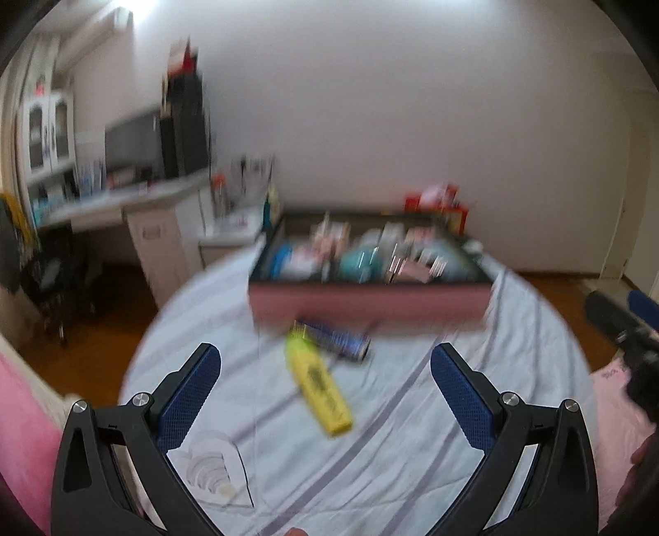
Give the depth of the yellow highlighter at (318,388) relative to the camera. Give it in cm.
The yellow highlighter at (318,388) sits about 18.6 centimetres away.
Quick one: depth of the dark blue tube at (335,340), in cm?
The dark blue tube at (335,340) sits about 23.3 centimetres away.
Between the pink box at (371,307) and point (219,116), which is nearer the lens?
The pink box at (371,307), I think.
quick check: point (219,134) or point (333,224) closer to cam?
Looks like point (333,224).
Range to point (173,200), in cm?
I'd estimate 89.1 centimetres.
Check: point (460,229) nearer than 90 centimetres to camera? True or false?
False.
